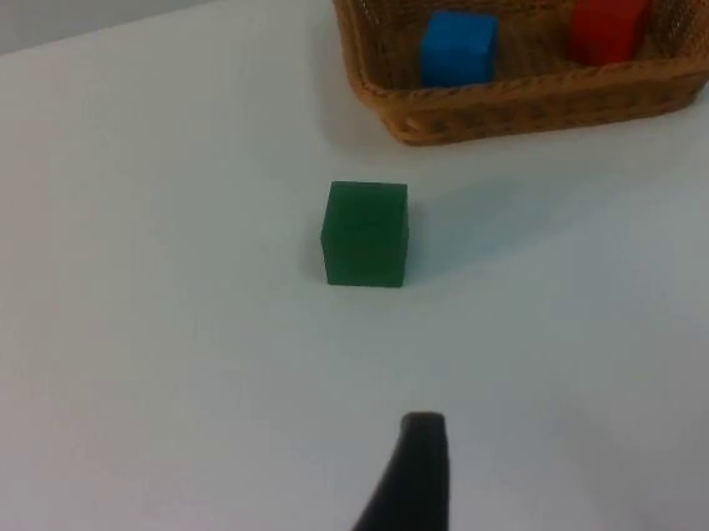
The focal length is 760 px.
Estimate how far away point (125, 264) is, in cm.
52.2
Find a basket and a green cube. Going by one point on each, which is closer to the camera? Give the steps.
Basket: pixel (540, 115), depth ≈ 57.1 cm
Green cube: pixel (363, 234), depth ≈ 46.6 cm
Compare the depths: 46.6 < 57.1
Answer: green cube
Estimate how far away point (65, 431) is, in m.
0.442
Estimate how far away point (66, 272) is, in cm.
51.9
